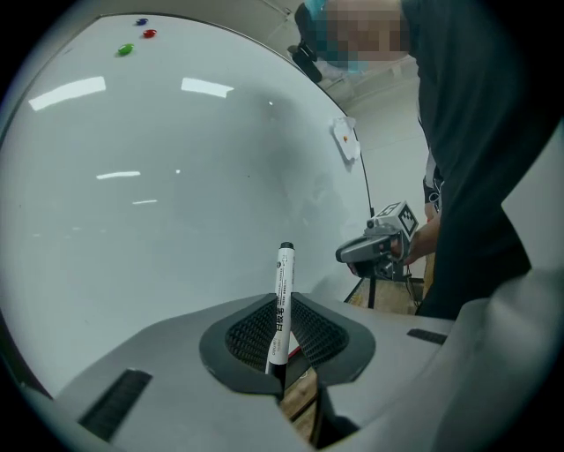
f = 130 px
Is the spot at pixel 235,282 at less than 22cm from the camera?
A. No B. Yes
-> B
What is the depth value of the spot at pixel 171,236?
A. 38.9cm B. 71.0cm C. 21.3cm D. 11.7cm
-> D
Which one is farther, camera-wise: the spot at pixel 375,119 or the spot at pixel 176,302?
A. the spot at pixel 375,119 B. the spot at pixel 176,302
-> A
